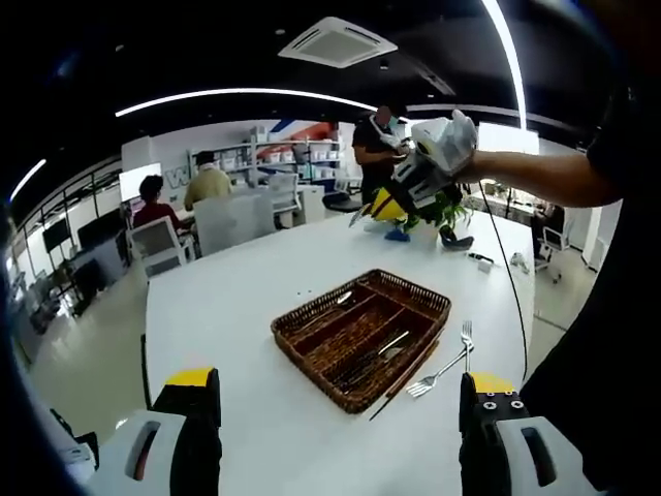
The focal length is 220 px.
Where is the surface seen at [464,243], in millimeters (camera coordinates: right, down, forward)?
(509, -105, 812)

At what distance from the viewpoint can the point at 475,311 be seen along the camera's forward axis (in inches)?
19.88

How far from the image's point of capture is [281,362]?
1.286ft

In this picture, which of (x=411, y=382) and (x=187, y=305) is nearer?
(x=411, y=382)

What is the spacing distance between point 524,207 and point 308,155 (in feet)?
12.076

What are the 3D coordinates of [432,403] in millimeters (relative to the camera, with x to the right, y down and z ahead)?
(150, 228, 294)

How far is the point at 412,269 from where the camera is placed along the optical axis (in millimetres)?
731

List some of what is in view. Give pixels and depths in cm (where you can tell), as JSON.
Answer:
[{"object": "brown wicker basket", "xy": [362, 337]}, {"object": "thin dark stick", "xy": [408, 373], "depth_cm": 35.9}, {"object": "potted plant", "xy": [444, 213], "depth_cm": 75.2}, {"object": "white table", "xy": [238, 310], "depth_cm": 53.6}]

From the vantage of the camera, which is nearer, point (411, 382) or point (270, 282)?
point (411, 382)

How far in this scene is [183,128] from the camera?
3.190 metres

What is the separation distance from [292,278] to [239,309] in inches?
8.16

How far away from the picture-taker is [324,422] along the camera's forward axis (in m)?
0.278

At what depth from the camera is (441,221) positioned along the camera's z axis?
2.713 ft

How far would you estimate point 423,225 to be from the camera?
88.1 centimetres

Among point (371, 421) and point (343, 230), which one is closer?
point (371, 421)

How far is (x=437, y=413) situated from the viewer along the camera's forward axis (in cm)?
27.3

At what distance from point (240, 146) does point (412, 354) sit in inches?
213.87

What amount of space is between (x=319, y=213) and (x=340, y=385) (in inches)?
122.12
